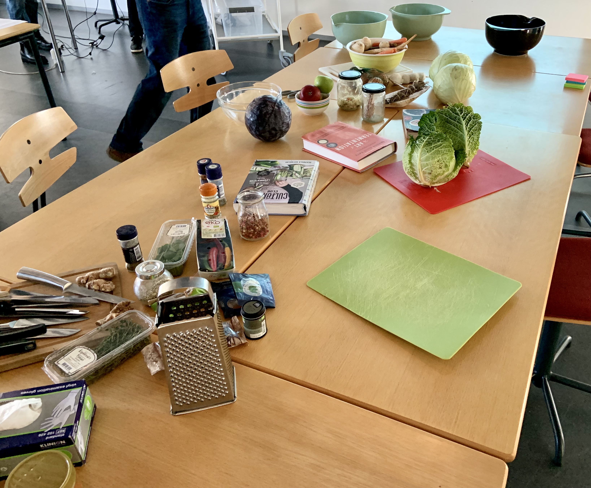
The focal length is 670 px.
How far off is the box grater at pixel (197,358) from whoever took this picture? A rough figure will do. ~107 cm
Tell me the distance from the viewpoint to the kitchen knife at pixel (65,285). A rough figure will do. ~128 cm
How far is the plastic herb container at pixel (100,349) from where the picture was taken? A rough figure will do. ~117 cm
